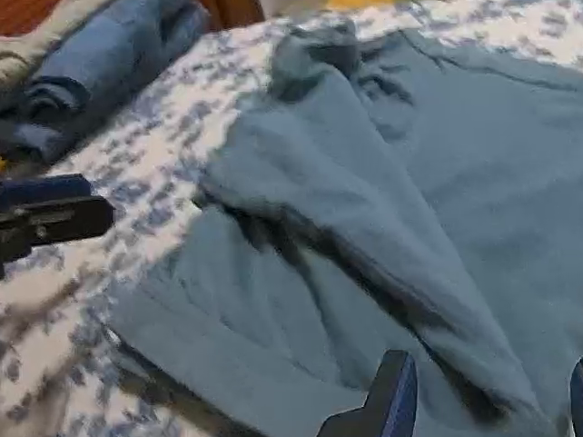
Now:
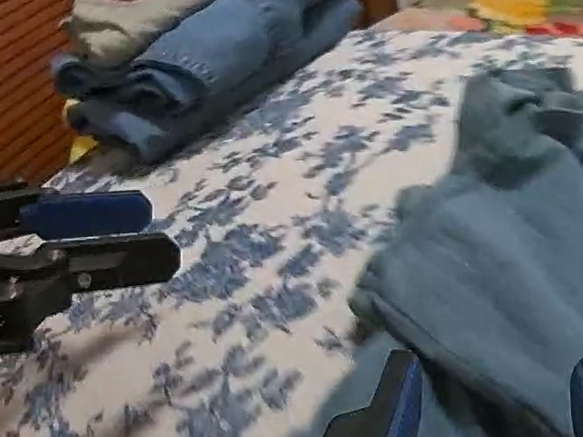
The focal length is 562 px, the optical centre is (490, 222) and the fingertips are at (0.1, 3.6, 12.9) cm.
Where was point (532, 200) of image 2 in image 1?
[310, 107]
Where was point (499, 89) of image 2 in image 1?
[295, 42]
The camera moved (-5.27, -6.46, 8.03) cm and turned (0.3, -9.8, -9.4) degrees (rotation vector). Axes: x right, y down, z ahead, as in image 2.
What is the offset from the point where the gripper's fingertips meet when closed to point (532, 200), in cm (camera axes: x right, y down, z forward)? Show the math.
In image 1: (310, 107)
Lens distortion: too large to triangulate
Depth ~ 22.0 cm
Right of the camera = (x - centre x) * depth / focal length = (532 - 490) * 22.0 / 562 = 1.6 cm
Down from the camera = (y - centre y) * depth / focal length = (200 - 222) * 22.0 / 562 = -0.9 cm
Offset = (right, down, depth) - fingertips = (1.6, -0.9, 22.0) - (0.1, 3.6, 12.9) = (1.5, -4.5, 9.1) cm
Between the fingers? no
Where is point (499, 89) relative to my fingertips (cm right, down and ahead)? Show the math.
In image 1: (295, 42)
Lens distortion: too large to triangulate
Depth ~ 27.0 cm
Right of the camera = (x - centre x) * depth / focal length = (499 - 490) * 27.0 / 562 = 0.4 cm
Down from the camera = (y - centre y) * depth / focal length = (89 - 222) * 27.0 / 562 = -6.4 cm
Offset = (right, down, depth) - fingertips = (0.4, -6.4, 27.0) - (0.1, 3.6, 12.9) = (0.3, -10.0, 14.1) cm
Between the fingers? no
